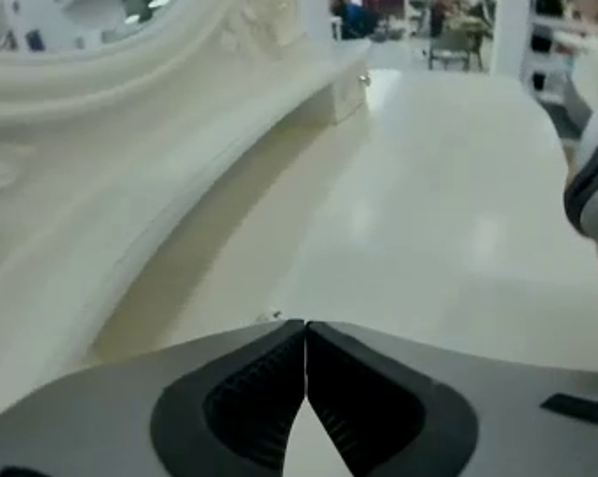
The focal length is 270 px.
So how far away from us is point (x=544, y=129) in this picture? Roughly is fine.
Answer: 10 inches, roughly.
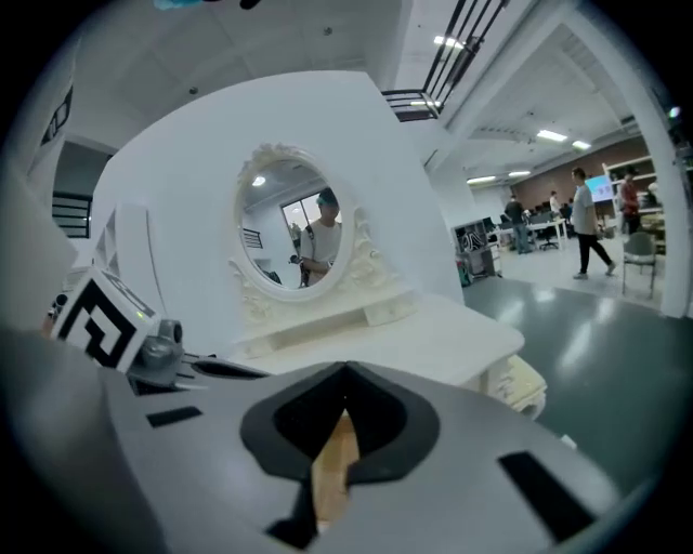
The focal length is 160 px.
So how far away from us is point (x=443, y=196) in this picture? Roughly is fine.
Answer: 130 inches, roughly.
